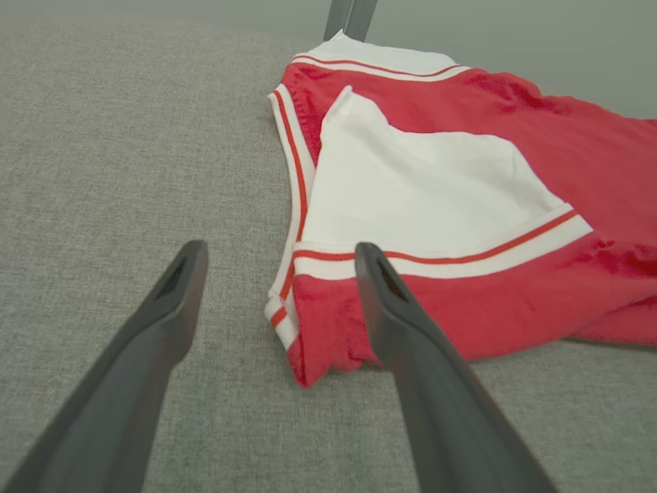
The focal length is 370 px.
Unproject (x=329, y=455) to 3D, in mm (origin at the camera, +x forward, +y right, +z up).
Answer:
(133, 0, -74)

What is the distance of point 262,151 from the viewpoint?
0.693ft

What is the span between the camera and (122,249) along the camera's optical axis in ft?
0.499

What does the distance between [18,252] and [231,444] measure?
12.1 centimetres

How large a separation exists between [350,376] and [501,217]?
121 mm

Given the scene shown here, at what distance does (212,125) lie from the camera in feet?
0.708

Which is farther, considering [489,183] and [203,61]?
[203,61]

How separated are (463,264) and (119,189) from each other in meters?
0.173

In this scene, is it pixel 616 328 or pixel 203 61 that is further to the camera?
pixel 203 61

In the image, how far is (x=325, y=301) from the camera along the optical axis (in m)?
0.145

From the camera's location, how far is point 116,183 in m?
0.171

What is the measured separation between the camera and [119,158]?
0.182m

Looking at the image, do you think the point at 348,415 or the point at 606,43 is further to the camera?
the point at 606,43

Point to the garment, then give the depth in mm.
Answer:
[465,199], 210 mm

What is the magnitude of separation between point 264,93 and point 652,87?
885 mm

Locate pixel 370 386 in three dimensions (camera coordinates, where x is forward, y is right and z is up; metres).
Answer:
(0.149, 0.016, -0.054)

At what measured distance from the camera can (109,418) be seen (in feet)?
0.186

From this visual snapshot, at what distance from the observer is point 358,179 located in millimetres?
201
